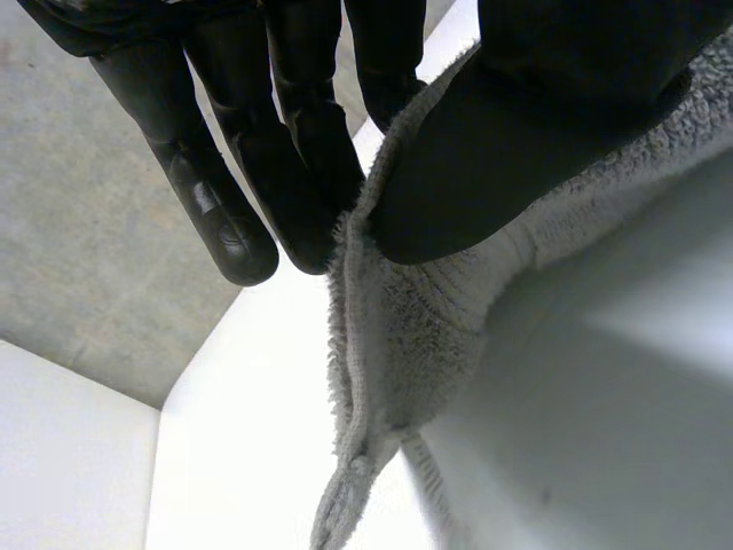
Q1. What's the depth of the spot at pixel (167,343) in this frame? Roughly is fine.
A1. 68 cm

Q2. Which is the more distant of the spot at pixel (0,437) and the spot at pixel (71,232)?
A2. the spot at pixel (71,232)

Q3. How far is the spot at pixel (0,437) from the spot at pixel (69,305)? Roughly is fine.
A3. 21 cm

Q4. Determine whether the spot at pixel (351,78) or the spot at pixel (266,427) is closer to the camera.
A4. the spot at pixel (266,427)

Q5. How far is the spot at pixel (167,343) to the spot at pixel (54,524)? Roughly is fine.
A5. 30 cm

Q6. Tell me the distance from the viewpoint to the spot at pixel (69,305). Roughly is fine.
A6. 62 cm

